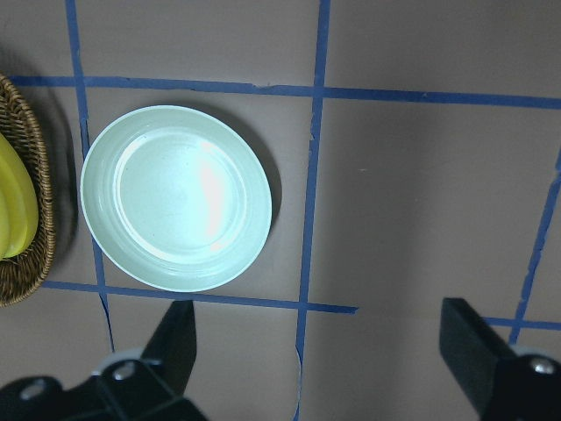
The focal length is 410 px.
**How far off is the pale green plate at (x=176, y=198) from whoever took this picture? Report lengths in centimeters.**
About 43.5 centimeters from the camera.

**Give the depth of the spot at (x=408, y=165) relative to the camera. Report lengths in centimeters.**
The depth is 40.8 centimeters.

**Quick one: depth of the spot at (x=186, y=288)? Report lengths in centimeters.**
It's 44.9 centimeters away.

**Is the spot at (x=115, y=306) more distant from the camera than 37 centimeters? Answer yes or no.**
Yes.

